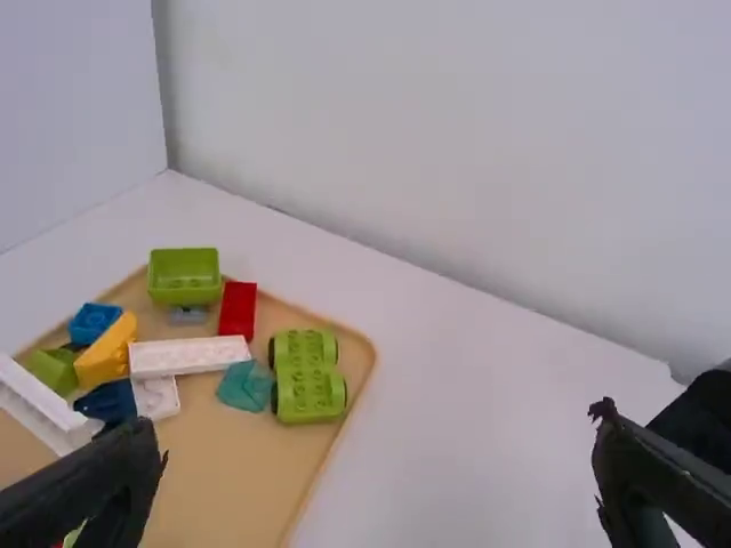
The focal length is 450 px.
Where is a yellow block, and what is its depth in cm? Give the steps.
Location: (103, 364)
Opposite edges: (97, 340), (128, 372)
Apparent size = √((128 - 97)² + (372 - 340)²) = 45 px
Real size ≈ 3.6 cm
Depth = focal length · real size / apparent size = 450 · 3.6 / 45 = 36.0 cm
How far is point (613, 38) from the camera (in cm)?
41.1
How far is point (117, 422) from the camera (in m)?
0.327
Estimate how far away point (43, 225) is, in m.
0.498
